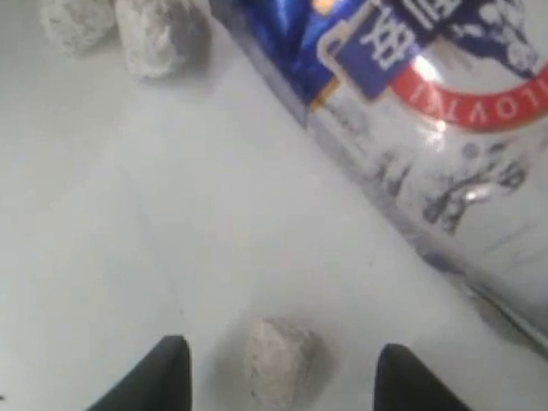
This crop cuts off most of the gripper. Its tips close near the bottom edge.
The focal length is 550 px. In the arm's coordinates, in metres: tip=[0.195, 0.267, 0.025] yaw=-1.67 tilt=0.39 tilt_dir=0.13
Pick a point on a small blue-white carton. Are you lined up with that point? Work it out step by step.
Small blue-white carton: at (489, 146)
Going straight down, the gripper lands at: (287, 378)
Gap right in the image ≈ 0.034 m
Gap up in the image ≈ 0.048 m
Image right, in the arm's axes = (cos(yaw), sin(yaw)) = (cos(-1.67), sin(-1.67)) = (-0.099, -0.995)
Image up, in the arm's axes = (-sin(yaw), cos(yaw)) = (0.995, -0.099)
Move = gap right · image right + gap up · image up = 0.034 · (-0.099, -0.995) + 0.048 · (0.995, -0.099) = (0.044, -0.039) m
New position = tip + move = (0.195, 0.267) + (0.044, -0.039) = (0.239, 0.228) m
Distance to move = √(0.044² + (-0.039)²) = 0.059 m
Lined up (within 0.02 m)? 0.059 ≥ 0.02, so no
